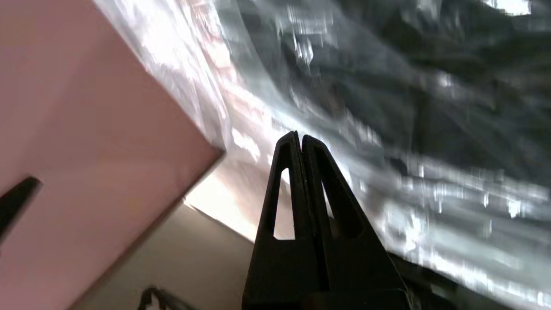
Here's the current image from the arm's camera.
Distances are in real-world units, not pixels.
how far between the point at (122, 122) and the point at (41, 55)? 17.4 centimetres
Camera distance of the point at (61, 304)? 59.3 centimetres
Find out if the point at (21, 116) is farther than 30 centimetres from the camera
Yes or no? Yes
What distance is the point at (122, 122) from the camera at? 63.5 centimetres
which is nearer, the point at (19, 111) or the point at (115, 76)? The point at (19, 111)
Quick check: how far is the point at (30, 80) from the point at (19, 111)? 5.6 centimetres
